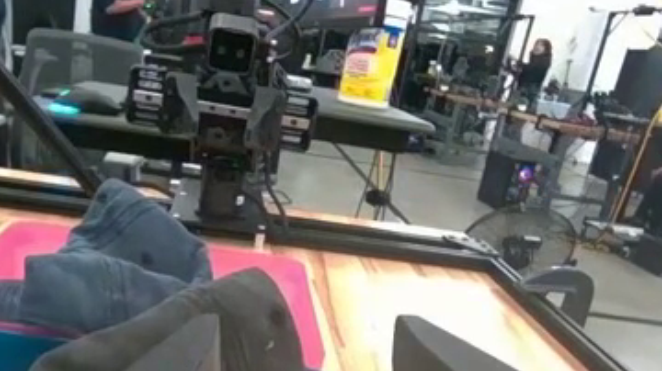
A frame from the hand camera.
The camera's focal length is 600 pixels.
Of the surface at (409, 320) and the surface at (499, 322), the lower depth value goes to the surface at (409, 320).
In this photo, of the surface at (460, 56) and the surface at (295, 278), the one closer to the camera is the surface at (295, 278).
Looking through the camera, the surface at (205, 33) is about 59.1 cm away.
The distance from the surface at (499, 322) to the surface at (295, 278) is 26.1 cm.
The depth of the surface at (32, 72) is 194.5 cm.
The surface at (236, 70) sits 58.4 cm from the camera.
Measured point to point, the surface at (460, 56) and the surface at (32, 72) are 380.3 cm apart.
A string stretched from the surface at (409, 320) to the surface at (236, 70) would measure 51.1 cm.
